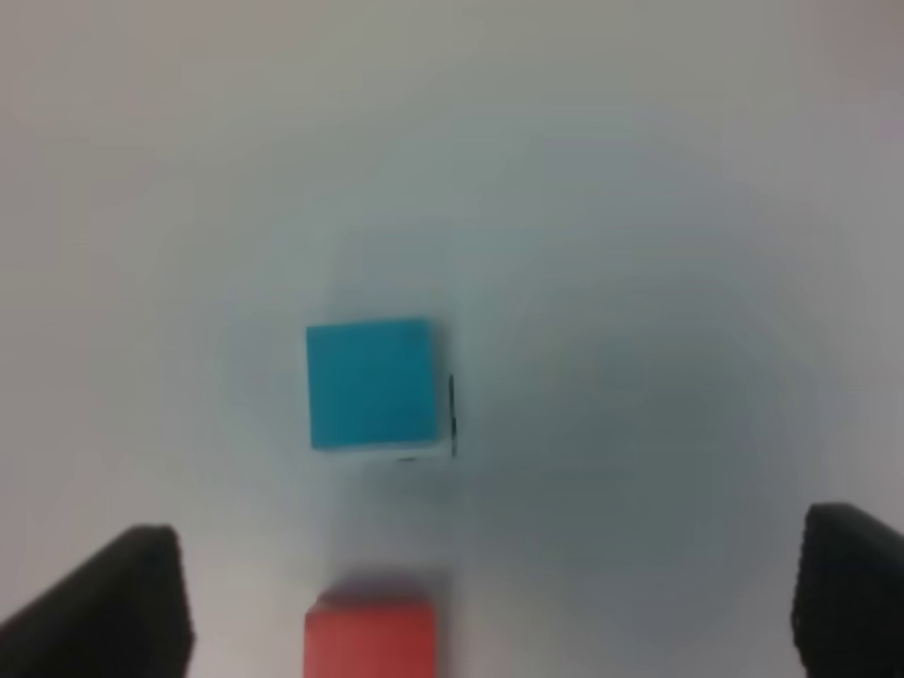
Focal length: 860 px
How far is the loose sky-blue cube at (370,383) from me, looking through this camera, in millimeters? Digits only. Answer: 271
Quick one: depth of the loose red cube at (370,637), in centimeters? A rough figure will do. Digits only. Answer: 26
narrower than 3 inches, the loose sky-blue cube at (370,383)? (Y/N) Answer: Y.
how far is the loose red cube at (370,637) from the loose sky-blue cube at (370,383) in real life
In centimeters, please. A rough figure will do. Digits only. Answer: 8
